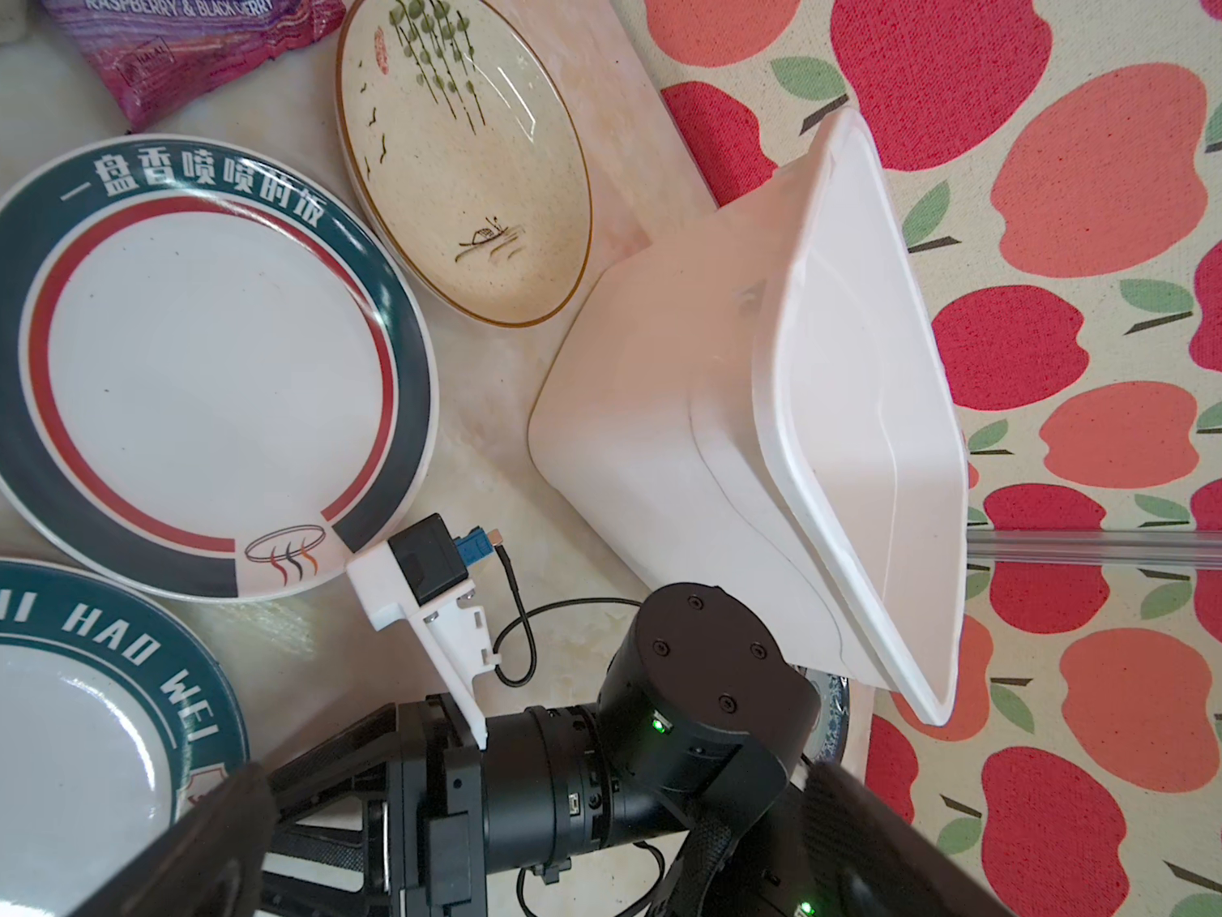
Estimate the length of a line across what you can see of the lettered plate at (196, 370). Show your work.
True size ≈ 17.5 cm
Edges: (21, 511), (362, 224)
Size in pixels = √((362 - 21)² + (511 - 224)²) = 446 px
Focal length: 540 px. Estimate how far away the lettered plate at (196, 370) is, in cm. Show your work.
Distance = focal length × true size / size in pixels = 540 × 17.5 / 446 = 21.2 cm
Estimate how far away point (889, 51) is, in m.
0.450
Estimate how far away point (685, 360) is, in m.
0.269
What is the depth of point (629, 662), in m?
0.194
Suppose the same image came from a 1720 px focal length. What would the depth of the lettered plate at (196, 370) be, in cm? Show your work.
Distance = focal length × true size / size in pixels = 1720 × 17.5 / 446 = 67.5 cm
